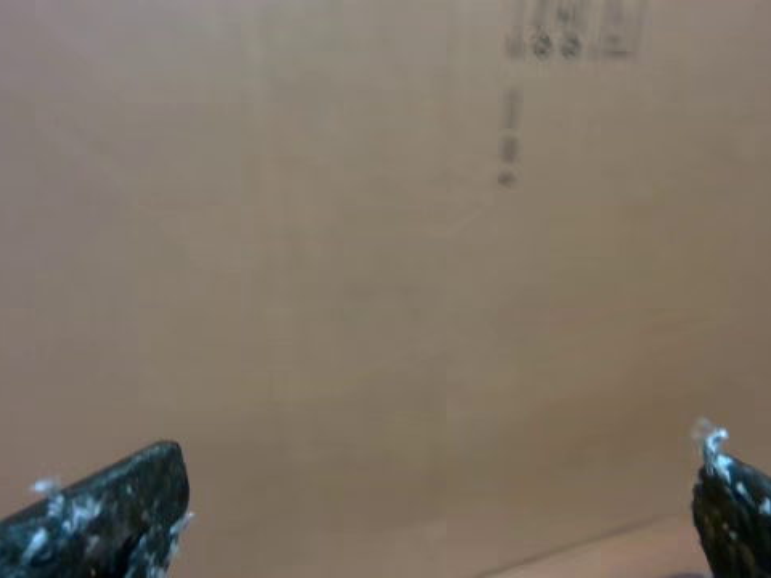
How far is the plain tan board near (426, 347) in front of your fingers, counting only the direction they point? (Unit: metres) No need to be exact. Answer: The forward distance from the fingertips along the approach axis to the plain tan board near (426, 347) is 0.34 metres.
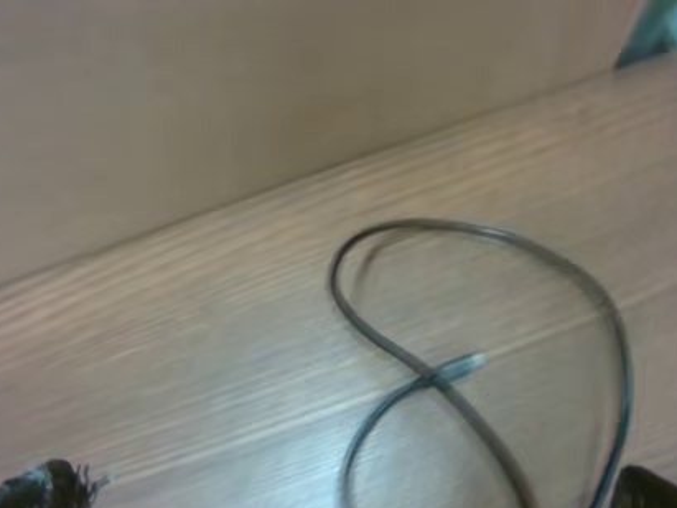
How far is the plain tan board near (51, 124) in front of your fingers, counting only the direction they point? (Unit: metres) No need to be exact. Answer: The forward distance from the fingertips along the approach axis to the plain tan board near (51, 124) is 0.21 metres.
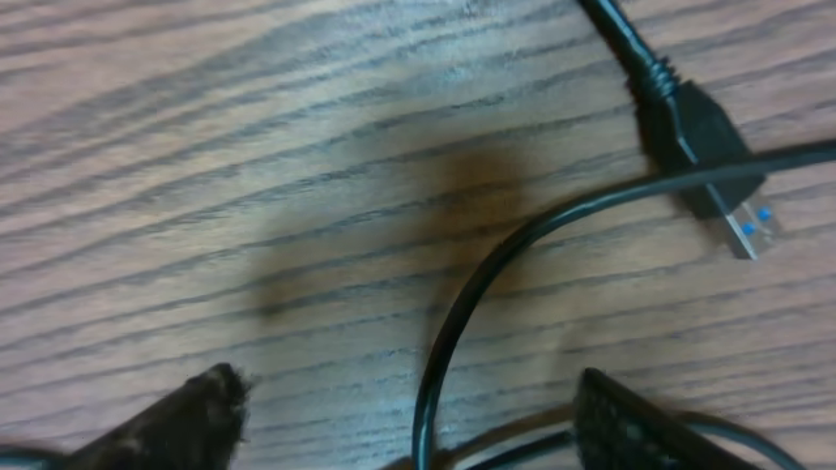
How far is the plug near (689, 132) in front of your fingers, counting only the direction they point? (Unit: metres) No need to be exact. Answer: The forward distance from the fingertips along the approach axis to the plug near (689, 132) is 0.02 metres.
